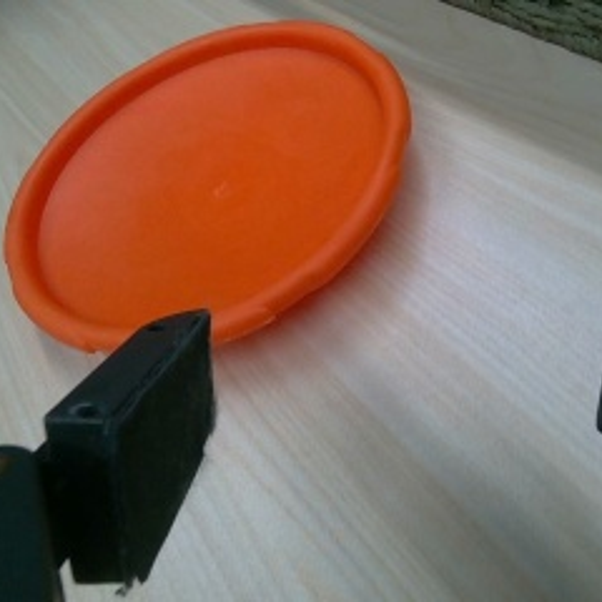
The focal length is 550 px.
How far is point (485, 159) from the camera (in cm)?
18.3
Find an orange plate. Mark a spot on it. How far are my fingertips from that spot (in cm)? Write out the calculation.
Where the fingertips would meet: at (396, 332), depth ~ 11.2 cm
Orange plate: at (204, 196), depth ~ 20.2 cm
Forward = object depth - fingertip depth = 20.2 - 11.2 = 9.0 cm
Right of the fingertips ~ -6.4 cm
Down from the fingertips ~ -4.5 cm
Distance = sqrt(forward**2 + right**2 + down**2) = sqrt(9.0**2 + (-6.4)**2 + (-4.5)**2) = 11.9 cm
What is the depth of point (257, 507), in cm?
14.5
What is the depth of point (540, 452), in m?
0.133
